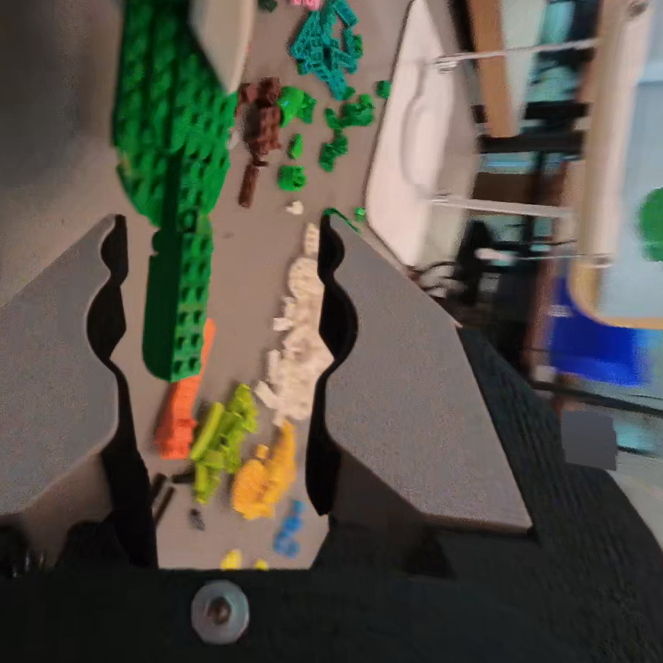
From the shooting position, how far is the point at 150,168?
0.139 m

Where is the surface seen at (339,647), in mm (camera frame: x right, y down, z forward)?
(0, 29, 53)

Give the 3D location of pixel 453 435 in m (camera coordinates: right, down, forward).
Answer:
(0.016, 0.014, 0.080)

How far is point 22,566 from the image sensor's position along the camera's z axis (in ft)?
0.201

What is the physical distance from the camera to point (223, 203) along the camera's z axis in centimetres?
26.1

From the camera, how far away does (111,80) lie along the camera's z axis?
0.588 ft

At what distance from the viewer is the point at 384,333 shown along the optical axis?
3.77 inches

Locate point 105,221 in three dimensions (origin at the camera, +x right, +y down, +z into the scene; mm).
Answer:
(-57, -28, 115)

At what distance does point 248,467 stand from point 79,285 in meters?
0.248

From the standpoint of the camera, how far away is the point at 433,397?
86 mm

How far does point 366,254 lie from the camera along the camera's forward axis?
11.6 centimetres

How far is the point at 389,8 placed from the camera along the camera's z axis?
0.412 metres

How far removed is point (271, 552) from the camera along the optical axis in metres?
0.393
